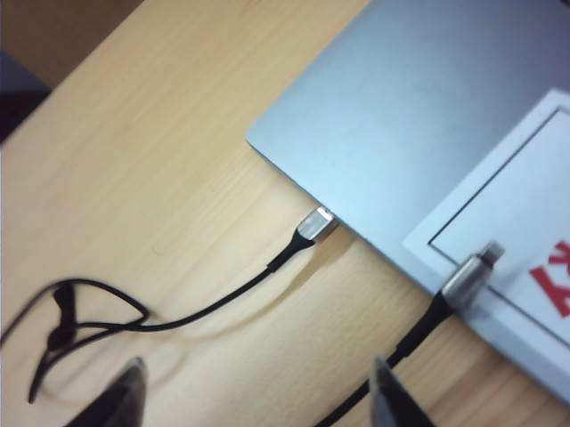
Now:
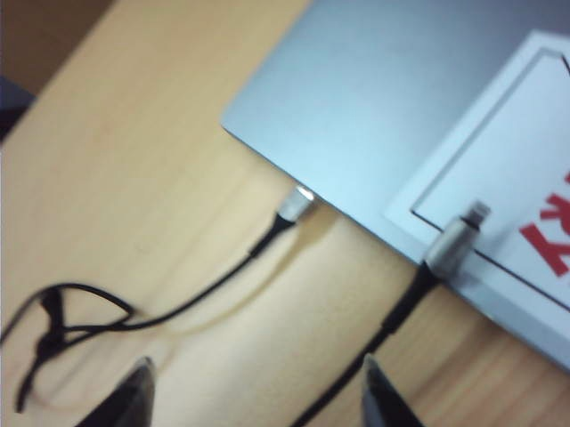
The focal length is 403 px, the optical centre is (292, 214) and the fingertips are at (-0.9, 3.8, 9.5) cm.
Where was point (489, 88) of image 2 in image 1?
[507, 138]
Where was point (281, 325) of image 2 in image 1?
[295, 338]
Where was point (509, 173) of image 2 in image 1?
[523, 218]
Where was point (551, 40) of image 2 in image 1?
[568, 100]
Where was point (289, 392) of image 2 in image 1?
[300, 404]
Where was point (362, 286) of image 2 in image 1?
[375, 308]
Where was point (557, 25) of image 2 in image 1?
out of view
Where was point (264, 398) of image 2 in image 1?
[274, 408]
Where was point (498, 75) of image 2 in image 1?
[516, 127]
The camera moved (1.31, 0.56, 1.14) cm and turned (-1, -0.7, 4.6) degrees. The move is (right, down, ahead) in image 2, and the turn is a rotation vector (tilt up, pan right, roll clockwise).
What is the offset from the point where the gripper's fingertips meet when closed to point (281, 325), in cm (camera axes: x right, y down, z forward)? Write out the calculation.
Same point in image 1: (295, 338)
Lens distortion: small
Without the rotation = (295, 338) rotated by (1, 0.7, -4.6) degrees = (309, 330)
Shift in x = 309 − 281 = 28 px
Pixels from centre = 309 − 292 = 17 px
Depth = (focal length × move right − pixels from centre × move ahead) ÷ shift = (403 × 1.31 − 17 × 1.14) ÷ 28 = (527.93 − 19.38) ÷ 28 = 508.55 ÷ 28 = 18.2 cm
Right of the camera = (x − centre x) × depth ÷ focal length = (281 − 292) × 18.2 ÷ 403 = -0.5 cm
Down from the camera = (y − centre y) × depth ÷ focal length = (325 − 214) × 18.2 ÷ 403 = 5.0 cm
From the fingertips = (right, down, depth) − fingertips = (-0.5, 5.0, 18.2) − (-0.9, 3.8, 9.5) = (0.4, 1.2, 8.7) cm
If I closed now, would that point be between the fingertips? no
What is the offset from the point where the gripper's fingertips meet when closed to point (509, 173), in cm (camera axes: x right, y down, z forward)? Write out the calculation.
Same point in image 1: (523, 218)
Lens distortion: small
Without the rotation = (523, 218) rotated by (1, 0.7, -4.6) degrees = (529, 192)
Shift in x = 529 − 509 = 20 px
Pixels from centre = 529 − 292 = 237 px
Depth = (focal length × move right − pixels from centre × move ahead) ÷ shift = (403 × 1.31 − 237 × 1.14) ÷ 20 = (527.93 − 270.18) ÷ 20 = 257.75 ÷ 20 = 12.9 cm
Right of the camera = (x − centre x) × depth ÷ focal length = (509 − 292) × 12.9 ÷ 403 = 6.9 cm
Down from the camera = (y − centre y) × depth ÷ focal length = (173 − 214) × 12.9 ÷ 403 = -1.3 cm
From the fingertips = (right, down, depth) − fingertips = (6.9, -1.3, 12.9) − (-0.9, 3.8, 9.5) = (7.8, -5.1, 3.4) cm
If I closed now, would that point be between the fingertips? no
